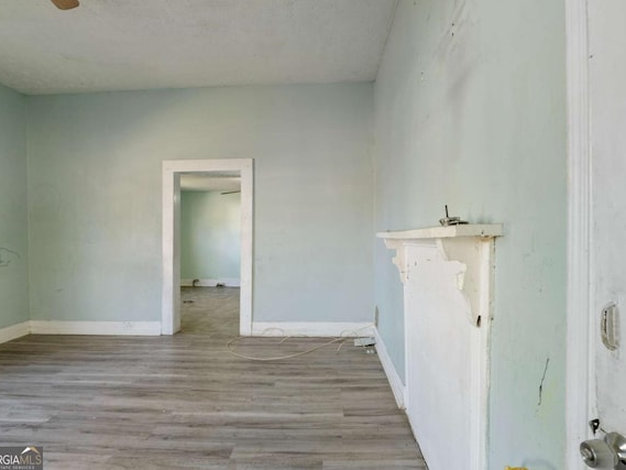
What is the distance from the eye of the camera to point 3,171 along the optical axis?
11.5 ft

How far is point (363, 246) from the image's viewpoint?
349 cm

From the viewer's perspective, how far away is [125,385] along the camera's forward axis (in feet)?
7.95

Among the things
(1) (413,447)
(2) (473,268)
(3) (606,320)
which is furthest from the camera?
(1) (413,447)

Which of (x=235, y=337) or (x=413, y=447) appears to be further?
(x=235, y=337)

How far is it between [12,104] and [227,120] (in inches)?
93.2

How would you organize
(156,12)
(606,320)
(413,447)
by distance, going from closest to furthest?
1. (606,320)
2. (413,447)
3. (156,12)

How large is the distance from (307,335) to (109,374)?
183cm

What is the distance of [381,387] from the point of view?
230cm

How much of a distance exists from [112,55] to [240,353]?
303cm

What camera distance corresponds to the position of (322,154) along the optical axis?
351cm

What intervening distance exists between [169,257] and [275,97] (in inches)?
85.6

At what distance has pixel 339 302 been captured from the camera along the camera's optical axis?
11.5 feet

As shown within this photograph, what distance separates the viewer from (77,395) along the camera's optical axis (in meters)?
2.29

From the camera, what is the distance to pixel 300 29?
2.52 meters

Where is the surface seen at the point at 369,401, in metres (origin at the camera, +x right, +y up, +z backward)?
(0.39, -1.14, -2.13)

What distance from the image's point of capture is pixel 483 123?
38.1 inches

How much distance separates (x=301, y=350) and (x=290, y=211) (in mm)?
1491

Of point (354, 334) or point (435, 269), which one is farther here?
point (354, 334)

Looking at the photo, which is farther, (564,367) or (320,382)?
(320,382)

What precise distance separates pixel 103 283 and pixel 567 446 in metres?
4.27

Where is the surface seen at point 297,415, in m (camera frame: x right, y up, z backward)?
(-0.09, -1.15, -1.98)

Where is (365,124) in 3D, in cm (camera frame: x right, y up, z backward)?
(59, 123, -345)
